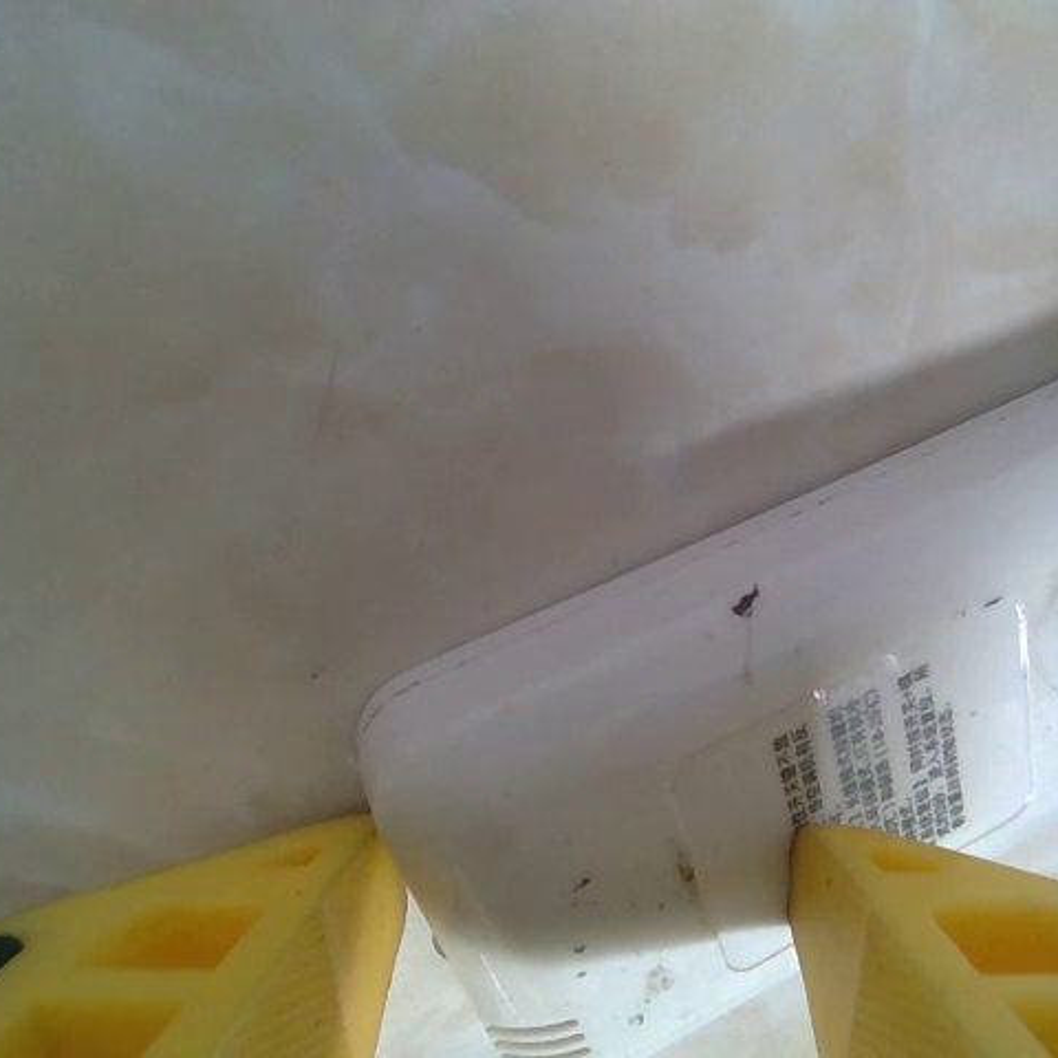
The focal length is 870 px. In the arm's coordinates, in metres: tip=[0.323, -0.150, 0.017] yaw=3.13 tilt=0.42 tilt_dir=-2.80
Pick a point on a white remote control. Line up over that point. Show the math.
White remote control: pixel (781, 728)
Spot straight below the gripper: (596, 852)
Error right in the picture ≈ 0.015 m
Error up in the picture ≈ 0.018 m
Picture right, in the arm's axes = (cos(yaw), sin(yaw)) = (cos(3.13), sin(3.13)) = (-1.000, 0.012)
Picture up, in the arm's axes = (-sin(yaw), cos(yaw)) = (-0.012, -1.000)
Move = error right · picture right + error up · picture up = 0.015 · (-1.000, 0.012) + 0.018 · (-0.012, -1.000) = (-0.015, -0.018) m
Target = tip + move = (0.323, -0.150) + (-0.015, -0.018) = (0.308, -0.168) m
Distance to move = √((-0.015)² + (-0.018)²) = 0.023 m
Lined up before moving (within 0.02 m)? 0.023 ≥ 0.02, so no
